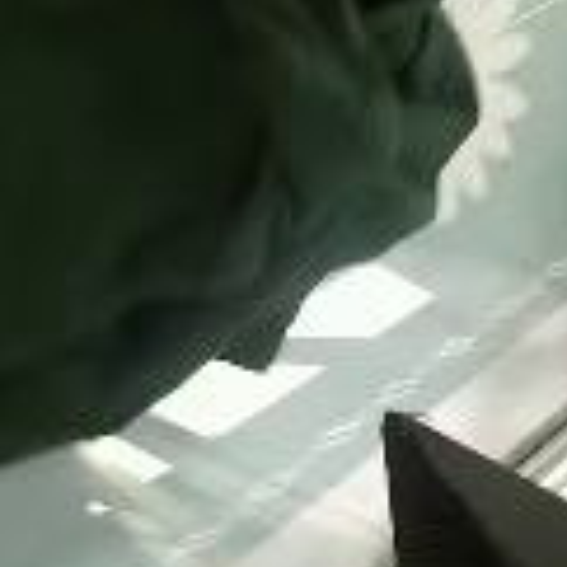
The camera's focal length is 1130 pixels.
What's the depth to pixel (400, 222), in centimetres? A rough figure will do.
30 centimetres

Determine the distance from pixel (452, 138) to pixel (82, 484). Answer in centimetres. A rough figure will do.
16 centimetres

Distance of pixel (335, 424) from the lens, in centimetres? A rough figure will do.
43 centimetres

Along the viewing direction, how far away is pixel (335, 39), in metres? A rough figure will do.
0.24 metres

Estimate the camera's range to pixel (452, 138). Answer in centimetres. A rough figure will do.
29 centimetres

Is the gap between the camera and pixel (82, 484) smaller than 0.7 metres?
yes

